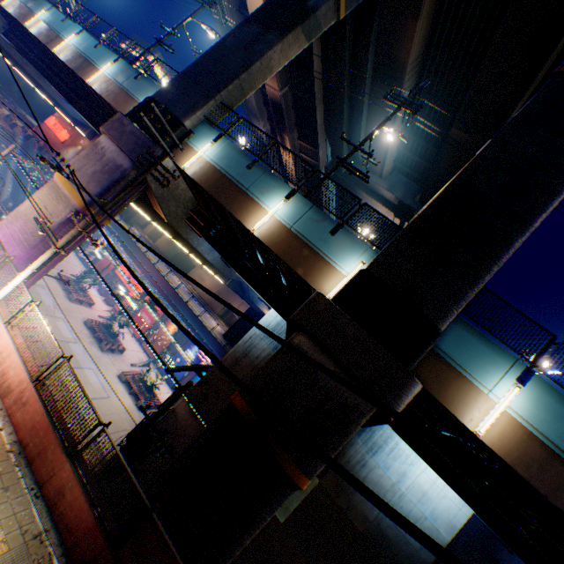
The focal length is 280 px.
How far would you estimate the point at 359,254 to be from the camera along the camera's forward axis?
409 inches

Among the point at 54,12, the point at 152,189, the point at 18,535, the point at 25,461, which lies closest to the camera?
the point at 18,535

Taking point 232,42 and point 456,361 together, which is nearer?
point 456,361

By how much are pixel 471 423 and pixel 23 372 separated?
13473 millimetres

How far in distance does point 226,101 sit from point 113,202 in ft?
27.9

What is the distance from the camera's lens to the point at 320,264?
34.7ft

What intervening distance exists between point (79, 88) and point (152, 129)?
2007cm

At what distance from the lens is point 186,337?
107 ft

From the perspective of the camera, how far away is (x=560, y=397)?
7.99 meters

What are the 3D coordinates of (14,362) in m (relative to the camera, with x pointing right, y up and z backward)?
(-8.34, -2.51, -8.79)

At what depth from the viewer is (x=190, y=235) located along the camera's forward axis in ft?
58.3

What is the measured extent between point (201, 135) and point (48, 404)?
12.4 meters

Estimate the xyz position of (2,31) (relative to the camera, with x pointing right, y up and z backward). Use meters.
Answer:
(-27.35, 24.50, -27.56)

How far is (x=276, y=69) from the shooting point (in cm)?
1500

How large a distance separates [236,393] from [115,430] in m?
16.6

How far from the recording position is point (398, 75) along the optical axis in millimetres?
18359

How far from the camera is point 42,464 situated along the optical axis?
7.61 meters

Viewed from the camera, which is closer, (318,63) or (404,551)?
(404,551)

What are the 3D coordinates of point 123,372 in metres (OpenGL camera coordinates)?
(-14.15, -8.08, -25.23)

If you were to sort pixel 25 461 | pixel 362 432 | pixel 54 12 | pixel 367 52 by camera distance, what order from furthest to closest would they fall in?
pixel 54 12, pixel 367 52, pixel 362 432, pixel 25 461

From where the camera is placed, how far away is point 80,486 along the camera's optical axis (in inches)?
286

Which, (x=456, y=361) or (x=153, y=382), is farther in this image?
(x=153, y=382)

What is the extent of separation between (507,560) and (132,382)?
2712 cm
